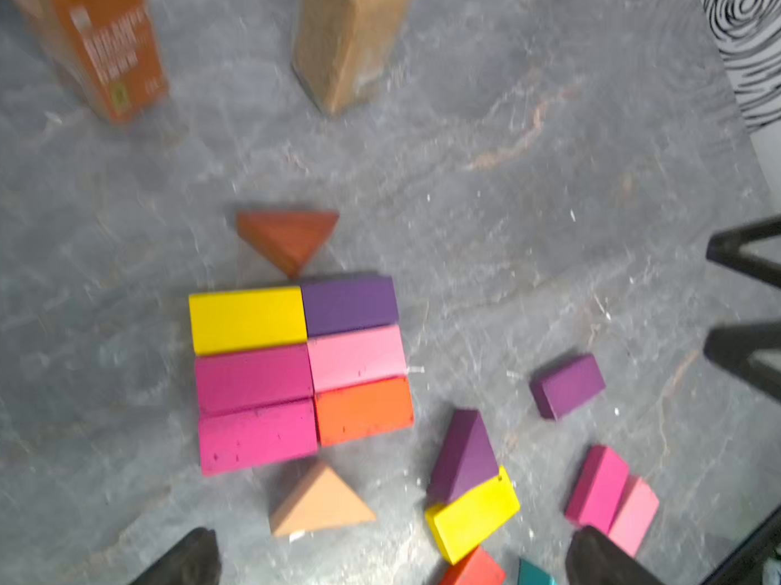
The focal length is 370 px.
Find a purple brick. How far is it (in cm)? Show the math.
Location: (570, 385)
Opposite edges: (559, 367), (577, 407)
Size in pixels = √((577 − 559)² + (407 − 367)²) = 44 px
True size ≈ 3.2 cm
Depth = focal length × true size / size in pixels = 370 × 3.2 / 44 = 26.9 cm
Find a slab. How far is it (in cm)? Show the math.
Location: (358, 357)
Opposite edges: (310, 366), (403, 350)
Size in pixels = √((403 − 310)² + (366 − 350)²) = 94 px
True size ≈ 5.9 cm
Depth = focal length × true size / size in pixels = 370 × 5.9 / 94 = 23.2 cm
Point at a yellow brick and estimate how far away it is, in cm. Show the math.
Location: (462, 521)
Opposite edges: (436, 539), (515, 493)
Size in pixels = √((515 − 436)² + (539 − 493)²) = 91 px
True size ≈ 6.2 cm
Depth = focal length × true size / size in pixels = 370 × 6.2 / 91 = 25.2 cm
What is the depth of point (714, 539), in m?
0.34
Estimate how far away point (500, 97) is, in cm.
32.5
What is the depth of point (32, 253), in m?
0.19
